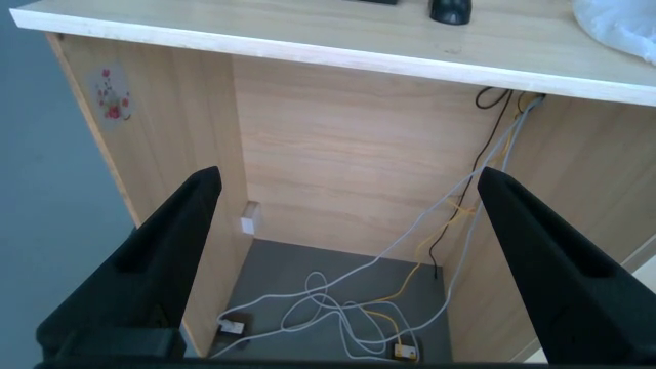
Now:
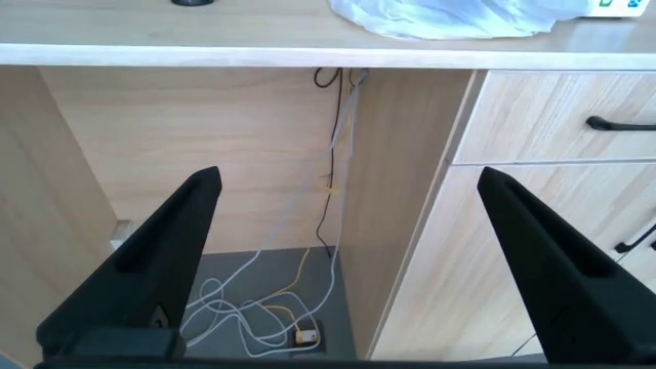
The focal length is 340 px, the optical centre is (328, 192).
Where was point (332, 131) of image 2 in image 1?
[479, 153]
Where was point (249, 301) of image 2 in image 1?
[351, 303]
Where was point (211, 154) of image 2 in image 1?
[350, 155]
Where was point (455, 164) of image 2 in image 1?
out of view
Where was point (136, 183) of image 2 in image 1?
[274, 171]
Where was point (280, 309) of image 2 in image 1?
[384, 317]
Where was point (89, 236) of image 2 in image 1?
[230, 212]
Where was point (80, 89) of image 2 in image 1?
[258, 79]
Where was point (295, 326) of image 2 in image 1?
[397, 339]
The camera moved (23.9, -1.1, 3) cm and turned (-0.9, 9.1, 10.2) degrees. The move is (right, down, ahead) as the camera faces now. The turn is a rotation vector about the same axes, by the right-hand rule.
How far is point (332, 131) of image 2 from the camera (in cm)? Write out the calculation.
In image 1: (479, 153)
Lens distortion: small
With the camera's turn undone = (479, 153) rotated by (0.9, -9.1, -10.2) degrees = (410, 130)
Shift in x = 410 - 332 = 78 px
Pixels from centre = 410 - 328 = 82 px
Depth = (focal length * move right - pixels from centre * move ahead) / shift = (340 * 23.9 - 82 * 3) / 78 = (8126 - 246) / 78 = 7880 / 78 = 101.0 cm
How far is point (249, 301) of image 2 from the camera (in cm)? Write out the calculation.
In image 1: (351, 303)
Lens distortion: small
With the camera's turn undone = (351, 303) rotated by (0.9, -9.1, -10.2) degrees = (316, 296)
Shift in x = 316 - 249 = 67 px
Pixels from centre = 316 - 328 = -12 px
Depth = (focal length * move right - pixels from centre * move ahead) / shift = (340 * 23.9 - (-12) * 3) / 67 = (8126 - (-36)) / 67 = 8162 / 67 = 121.8 cm
